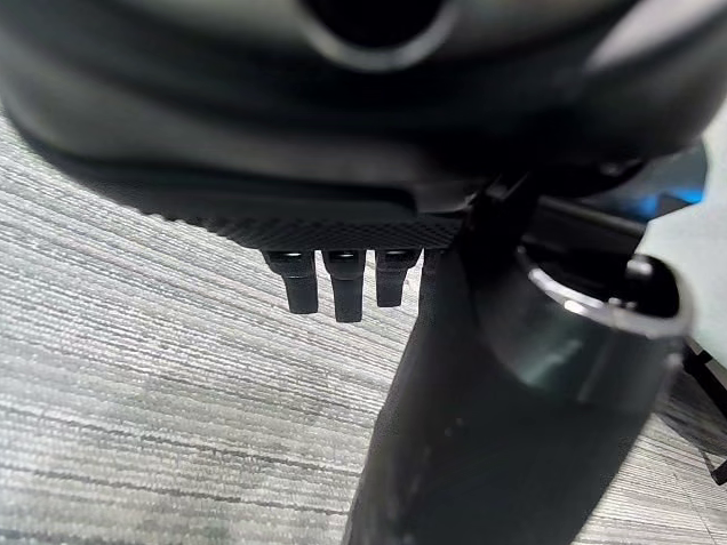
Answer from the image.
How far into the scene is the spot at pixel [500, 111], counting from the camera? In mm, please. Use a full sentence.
Measured from the camera, the spot at pixel [500, 111] is 49 mm away.
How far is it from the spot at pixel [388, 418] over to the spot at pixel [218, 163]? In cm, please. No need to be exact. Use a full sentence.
The distance separating the spot at pixel [388, 418] and the spot at pixel [218, 163] is roughly 6 cm.
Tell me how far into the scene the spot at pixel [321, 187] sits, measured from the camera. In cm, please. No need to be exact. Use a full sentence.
From where the picture was taken, the spot at pixel [321, 187] is about 6 cm away.
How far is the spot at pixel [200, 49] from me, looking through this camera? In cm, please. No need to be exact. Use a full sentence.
The z-distance from the camera to the spot at pixel [200, 49] is 4 cm.
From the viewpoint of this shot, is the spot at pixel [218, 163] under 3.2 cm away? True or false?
false
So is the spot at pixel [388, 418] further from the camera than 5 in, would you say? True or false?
false
